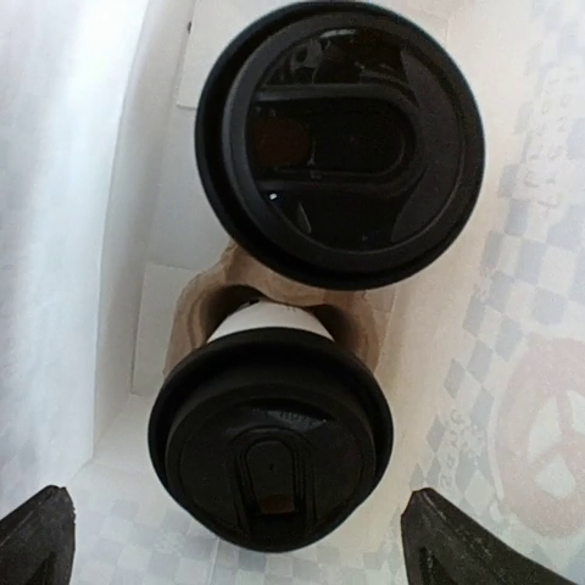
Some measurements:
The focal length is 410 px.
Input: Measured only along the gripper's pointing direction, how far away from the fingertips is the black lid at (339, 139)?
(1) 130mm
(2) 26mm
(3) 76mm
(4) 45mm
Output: 4
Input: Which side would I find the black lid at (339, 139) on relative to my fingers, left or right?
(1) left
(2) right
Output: 2
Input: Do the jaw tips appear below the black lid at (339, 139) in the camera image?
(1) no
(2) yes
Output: 2
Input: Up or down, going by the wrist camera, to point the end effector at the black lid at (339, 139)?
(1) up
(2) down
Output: 1
